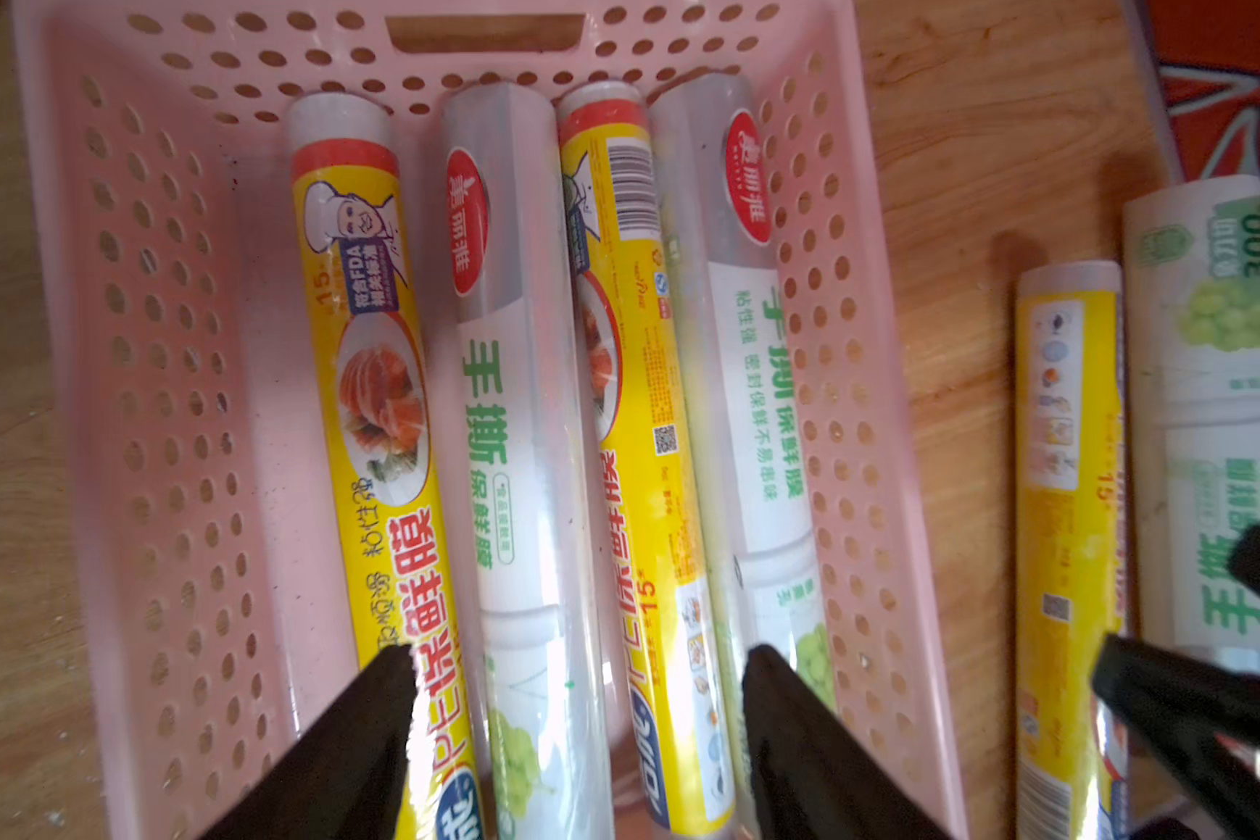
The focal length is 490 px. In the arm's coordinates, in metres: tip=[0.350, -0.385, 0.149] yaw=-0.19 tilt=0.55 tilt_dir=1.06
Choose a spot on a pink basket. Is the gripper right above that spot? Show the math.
Pink basket: at (154, 346)
Spot straight below the gripper: (526, 552)
Error right in the picture ≈ -0.120 m
Error up in the picture ≈ 0.069 m
Picture right, in the arm's axes = (cos(yaw), sin(yaw)) = (cos(-0.19), sin(-0.19)) = (0.982, -0.189)
Picture up, in the arm's axes = (-sin(yaw), cos(yaw)) = (0.189, 0.982)
Move = error right × picture right + error up × picture up = -0.120 × (0.982, -0.189) + 0.069 × (0.189, 0.982) = (-0.105, 0.090) m
Target = tip + move = (0.350, -0.385) + (-0.105, 0.090) = (0.245, -0.295) m
Length of the move = √((-0.105)² + 0.090²) = 0.138 m
Lined up (within 0.02 m)? 0.138 ≥ 0.02, so no
